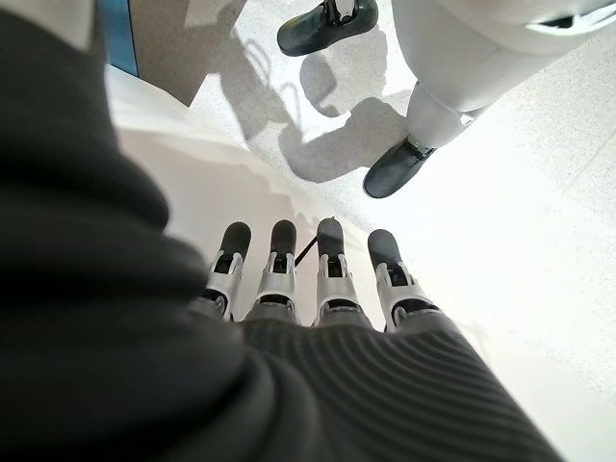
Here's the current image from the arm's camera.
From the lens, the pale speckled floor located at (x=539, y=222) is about 0.494 m away.
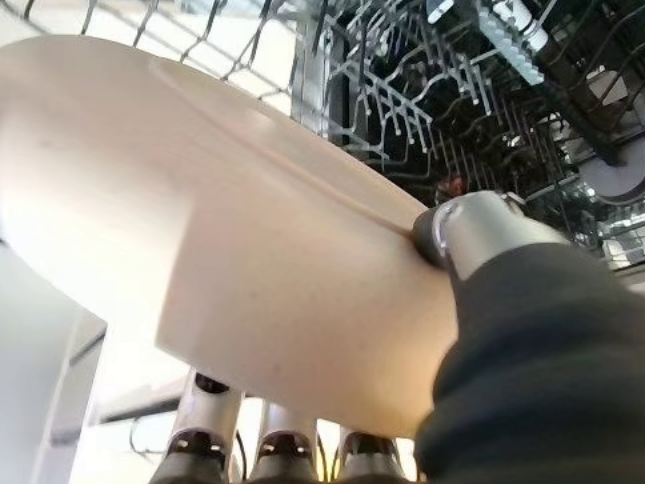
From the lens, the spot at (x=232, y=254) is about 0.086 m away.
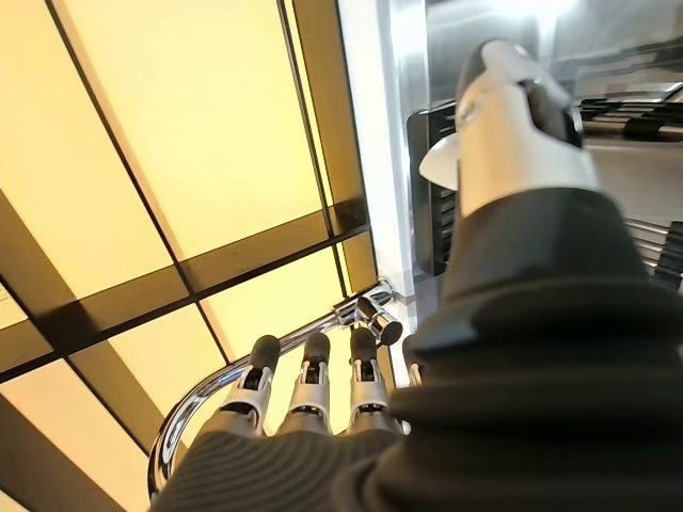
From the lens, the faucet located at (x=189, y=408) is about 0.397 m away.
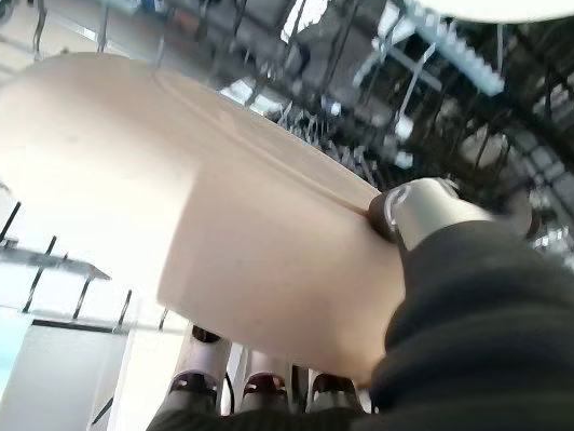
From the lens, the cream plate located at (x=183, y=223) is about 0.088 m away.
